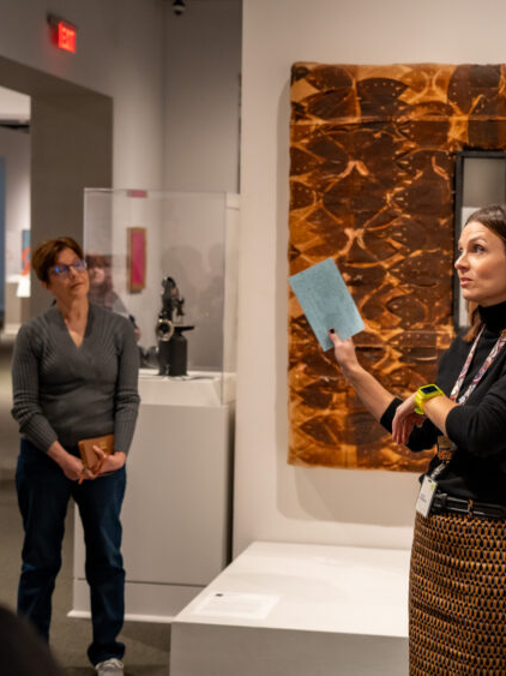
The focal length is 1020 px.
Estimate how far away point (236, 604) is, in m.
3.762
